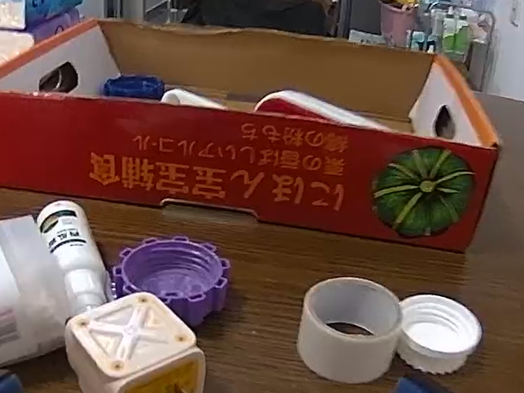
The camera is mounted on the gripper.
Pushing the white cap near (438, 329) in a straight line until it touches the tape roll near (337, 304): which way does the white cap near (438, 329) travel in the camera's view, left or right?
Left
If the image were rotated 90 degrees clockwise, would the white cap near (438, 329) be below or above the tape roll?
Below
